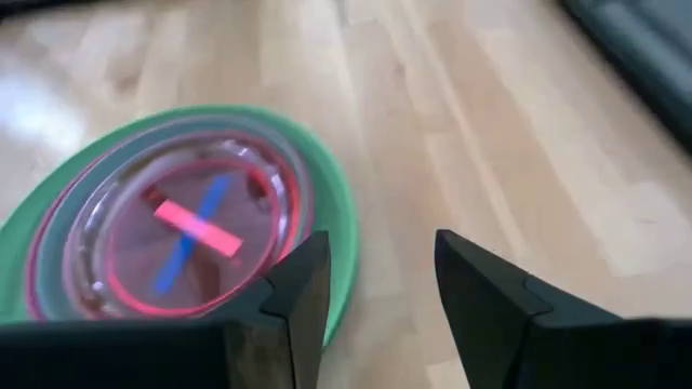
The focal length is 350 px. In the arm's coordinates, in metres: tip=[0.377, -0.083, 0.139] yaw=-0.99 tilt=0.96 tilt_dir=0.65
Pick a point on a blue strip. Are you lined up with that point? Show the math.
Blue strip: at (168, 275)
Where the gripper would land, going straight down: (383, 344)
Gap right in the picture ≈ -0.136 m
Gap up in the picture ≈ 0.037 m
Picture right, in the arm's axes = (cos(yaw), sin(yaw)) = (cos(-0.99), sin(-0.99)) = (0.549, -0.836)
Picture up, in the arm's axes = (-sin(yaw), cos(yaw)) = (0.836, 0.549)
Move = gap right · picture right + gap up · picture up = -0.136 · (0.549, -0.836) + 0.037 · (0.836, 0.549) = (-0.044, 0.134) m
Target = tip + move = (0.377, -0.083) + (-0.044, 0.134) = (0.333, 0.051) m
Distance to move = √((-0.044)² + 0.134²) = 0.141 m
Lined up (within 0.02 m)? 0.141 ≥ 0.02, so no
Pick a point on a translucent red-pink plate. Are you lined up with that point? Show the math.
Translucent red-pink plate: at (108, 259)
Where the gripper would land, going straight down: (383, 344)
Gap right in the picture ≈ -0.177 m
Gap up in the picture ≈ 0.047 m
Picture right, in the arm's axes = (cos(yaw), sin(yaw)) = (cos(-0.99), sin(-0.99)) = (0.549, -0.836)
Picture up, in the arm's axes = (-sin(yaw), cos(yaw)) = (0.836, 0.549)
Move = gap right · picture right + gap up · picture up = -0.177 · (0.549, -0.836) + 0.047 · (0.836, 0.549) = (-0.058, 0.174) m
Target = tip + move = (0.377, -0.083) + (-0.058, 0.174) = (0.319, 0.091) m
Distance to move = √((-0.058)² + 0.174²) = 0.183 m
Lined up (within 0.02 m)? 0.183 ≥ 0.02, so no
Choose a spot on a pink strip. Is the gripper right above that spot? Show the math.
Pink strip: at (222, 240)
Where the gripper would land, going straight down: (383, 344)
Gap right in the picture ≈ -0.105 m
Gap up in the picture ≈ 0.061 m
Picture right, in the arm's axes = (cos(yaw), sin(yaw)) = (cos(-0.99), sin(-0.99)) = (0.549, -0.836)
Picture up, in the arm's axes = (-sin(yaw), cos(yaw)) = (0.836, 0.549)
Move = gap right · picture right + gap up · picture up = -0.105 · (0.549, -0.836) + 0.061 · (0.836, 0.549) = (-0.007, 0.121) m
Target = tip + move = (0.377, -0.083) + (-0.007, 0.121) = (0.370, 0.038) m
Distance to move = √((-0.007)² + 0.121²) = 0.121 m
Lined up (within 0.02 m)? 0.121 ≥ 0.02, so no
